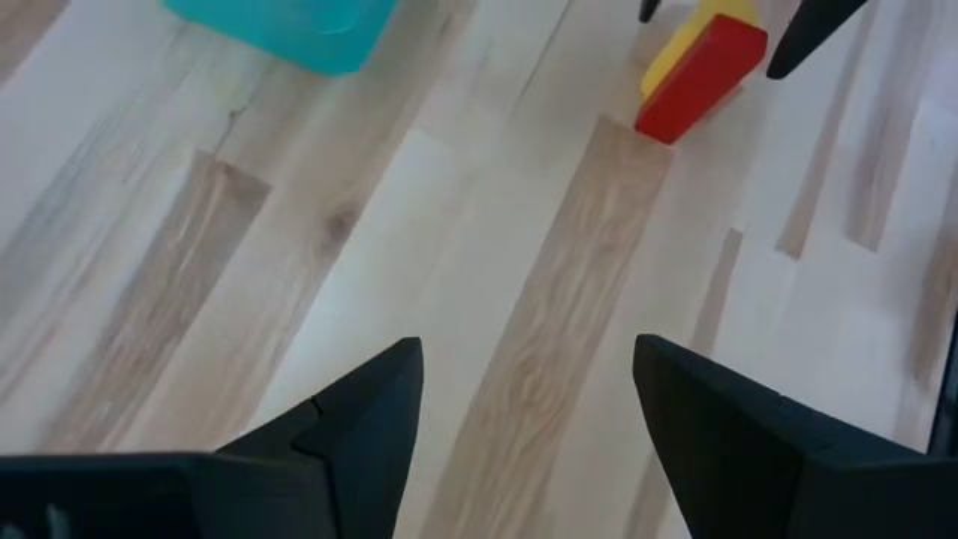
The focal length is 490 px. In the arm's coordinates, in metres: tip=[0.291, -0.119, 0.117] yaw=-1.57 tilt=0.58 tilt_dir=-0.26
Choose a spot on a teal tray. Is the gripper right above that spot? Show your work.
Teal tray: pixel (318, 32)
Where the gripper would land: (462, 369)
Error right in the image ≈ -0.068 m
Error up in the image ≈ 0.139 m
Image right, in the arm's axes = (cos(yaw), sin(yaw)) = (cos(-1.57), sin(-1.57)) = (0.001, -1.000)
Image up, in the arm's axes = (-sin(yaw), cos(yaw)) = (1.000, 0.001)
Move = error right × image right + error up × image up = -0.068 × (0.001, -1.000) + 0.139 × (1.000, 0.001) = (0.139, 0.068) m
New position = tip + move = (0.291, -0.119) + (0.139, 0.068) = (0.430, -0.051) m
Length of the move = √(0.139² + 0.068²) = 0.155 m
Lined up (within 0.02 m)? 0.155 ≥ 0.02, so no
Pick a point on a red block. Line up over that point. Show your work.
Red block: pixel (723, 54)
Where the gripper would land: (462, 369)
Error right in the image ≈ 0.101 m
Error up in the image ≈ 0.129 m
Image right, in the arm's axes = (cos(yaw), sin(yaw)) = (cos(-1.57), sin(-1.57)) = (0.001, -1.000)
Image up, in the arm's axes = (-sin(yaw), cos(yaw)) = (1.000, 0.001)
Move = error right × image right + error up × image up = 0.101 × (0.001, -1.000) + 0.129 × (1.000, 0.001) = (0.129, -0.101) m
New position = tip + move = (0.291, -0.119) + (0.129, -0.101) = (0.420, -0.220) m
Length of the move = √(0.129² + (-0.101)²) = 0.164 m
Lined up already (within 0.02 m)? 0.164 ≥ 0.02, so no
